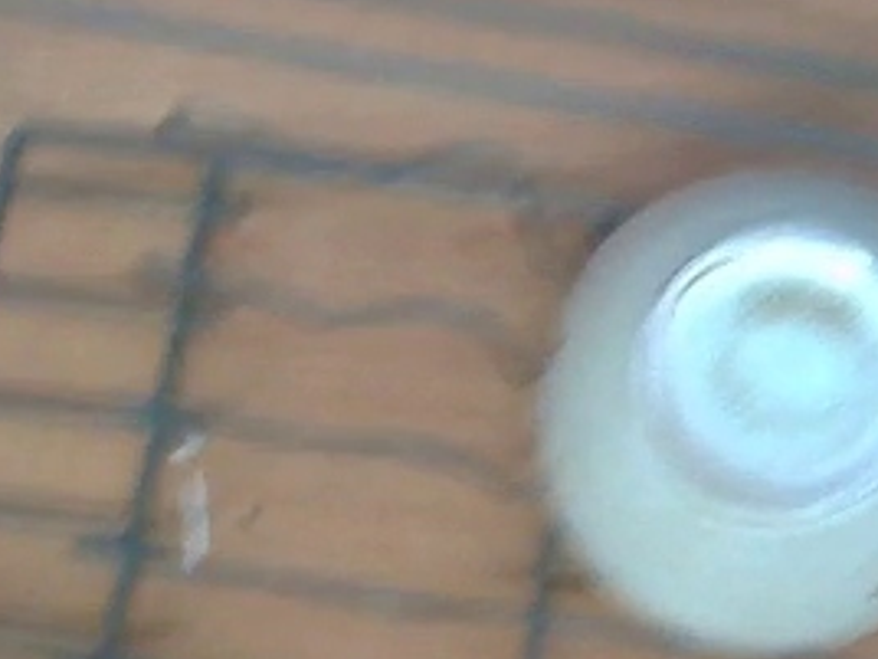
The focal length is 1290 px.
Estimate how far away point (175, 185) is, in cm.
35.5
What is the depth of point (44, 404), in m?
0.348
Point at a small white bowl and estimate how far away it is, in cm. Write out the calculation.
Location: (771, 388)
Opposite edges: (774, 175), (774, 654)
Apparent span = 654 - 175 = 479 px
Real span ~ 10.0 cm
Depth = focal length * real span / apparent span = 1290 * 10.0 / 479 = 26.9 cm
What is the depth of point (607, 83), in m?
0.352
